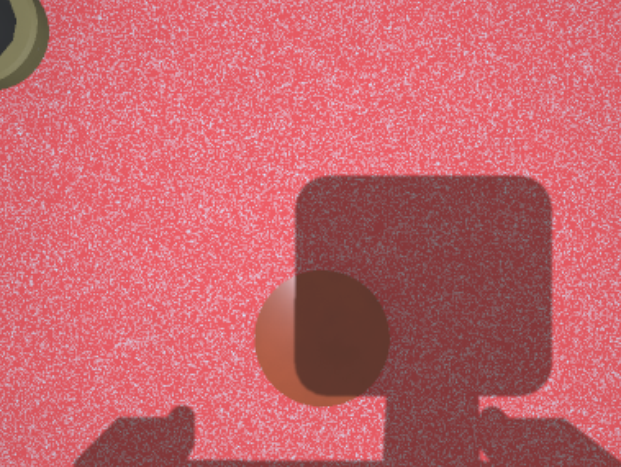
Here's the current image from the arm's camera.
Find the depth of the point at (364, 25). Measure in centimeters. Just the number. 43.1
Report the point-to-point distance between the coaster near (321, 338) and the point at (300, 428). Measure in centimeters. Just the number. 7.0
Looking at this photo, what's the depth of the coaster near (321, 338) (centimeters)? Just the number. 42.2
